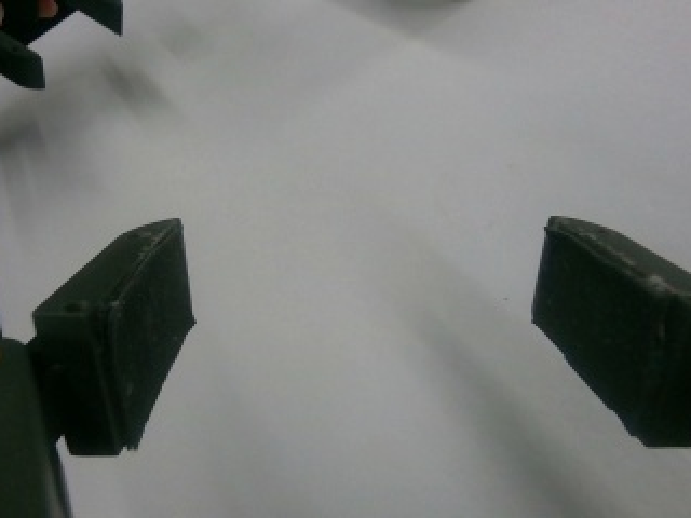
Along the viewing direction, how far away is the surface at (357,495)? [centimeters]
14.3 centimeters

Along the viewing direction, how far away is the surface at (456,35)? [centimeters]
25.0 centimeters

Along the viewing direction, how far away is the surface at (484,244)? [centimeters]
17.6 centimeters

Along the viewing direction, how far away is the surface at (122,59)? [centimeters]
38.5 centimeters

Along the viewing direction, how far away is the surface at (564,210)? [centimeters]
17.2 centimeters

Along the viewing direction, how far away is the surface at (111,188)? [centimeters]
28.4 centimeters

